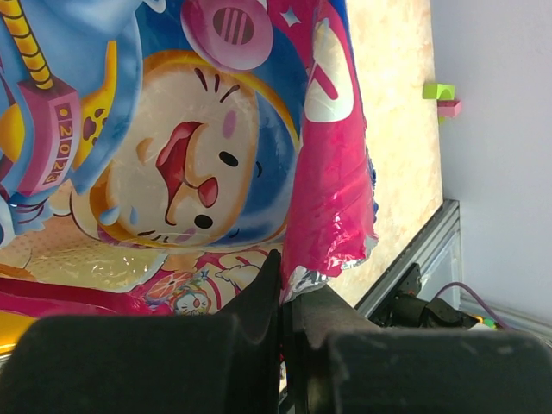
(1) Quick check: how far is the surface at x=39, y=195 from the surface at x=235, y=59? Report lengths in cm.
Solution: Around 9.1 cm.
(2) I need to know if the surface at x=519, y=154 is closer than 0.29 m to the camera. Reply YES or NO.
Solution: NO
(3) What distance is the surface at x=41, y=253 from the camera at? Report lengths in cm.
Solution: It's about 15.1 cm away.
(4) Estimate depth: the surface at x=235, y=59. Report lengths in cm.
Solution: 14.4 cm from the camera.
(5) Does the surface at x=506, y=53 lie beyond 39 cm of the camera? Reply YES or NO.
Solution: YES
